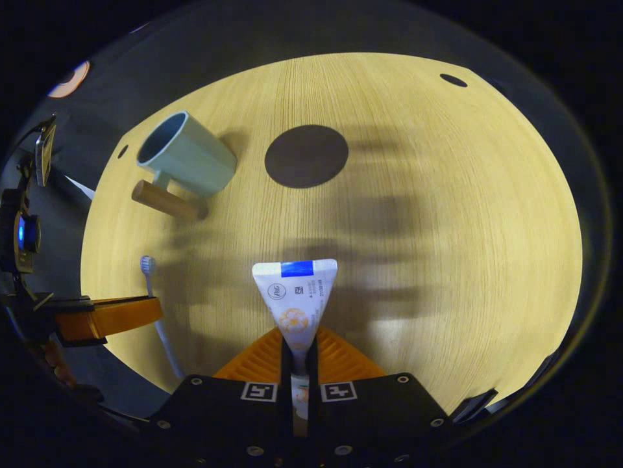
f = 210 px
Input: In this picture, how far from the camera is the surface at 262,189 (m)? Number only.
Output: 0.211
Input: In this picture, how far from the camera is the white toothpaste tube near 294,292 (m)? Number only.
Output: 0.114
Input: In this picture, how far from the camera is the surface at 376,374 (m)? Number only.
Output: 0.078
Input: In this picture, how far from the camera is the surface at 209,120 (m)? Number only.
Output: 0.282
Input: In this picture, how far from the camera is the surface at 147,130 (m)? Number only.
Output: 0.359
Input: In this picture, how far from the camera is the surface at 300,298 (m)? Number only.
Output: 0.113
Input: Which is further into the scene, the surface at 425,134 or the surface at 250,361?
Output: surface at 425,134
